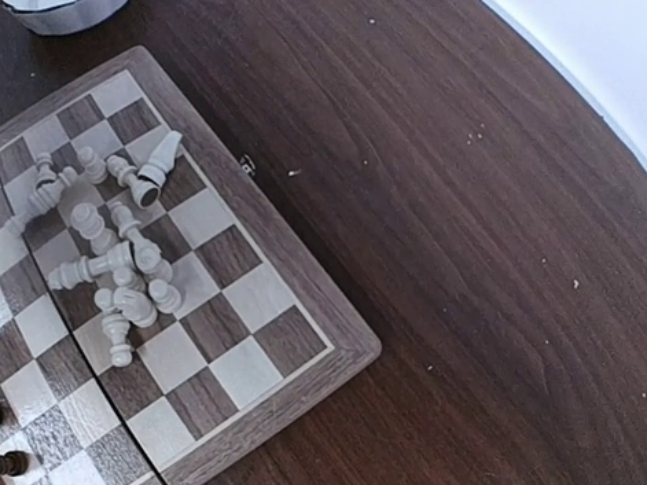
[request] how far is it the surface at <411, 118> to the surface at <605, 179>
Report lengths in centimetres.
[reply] 18.3 centimetres.
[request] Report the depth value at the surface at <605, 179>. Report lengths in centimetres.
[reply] 35.8 centimetres.
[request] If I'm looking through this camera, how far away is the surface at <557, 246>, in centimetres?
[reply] 32.6 centimetres.
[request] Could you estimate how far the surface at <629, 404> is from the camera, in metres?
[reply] 0.286 metres.
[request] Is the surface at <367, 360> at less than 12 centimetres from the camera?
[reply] No.
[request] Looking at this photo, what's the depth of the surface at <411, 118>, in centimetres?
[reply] 35.2 centimetres.
